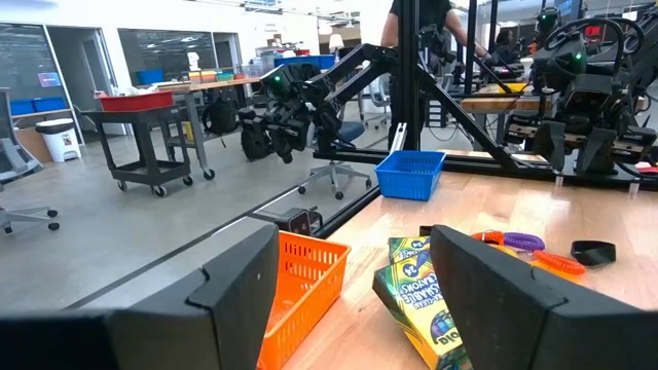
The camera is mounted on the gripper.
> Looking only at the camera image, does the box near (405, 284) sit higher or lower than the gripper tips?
lower
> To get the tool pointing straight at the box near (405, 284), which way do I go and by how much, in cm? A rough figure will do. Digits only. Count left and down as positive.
[-6, 15]
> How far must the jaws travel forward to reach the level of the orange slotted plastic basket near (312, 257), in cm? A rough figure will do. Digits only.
24
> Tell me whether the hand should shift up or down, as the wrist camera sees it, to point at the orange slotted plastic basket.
down
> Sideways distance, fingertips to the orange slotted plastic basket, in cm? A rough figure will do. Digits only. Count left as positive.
3
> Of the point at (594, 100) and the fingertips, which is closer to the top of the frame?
the point at (594, 100)
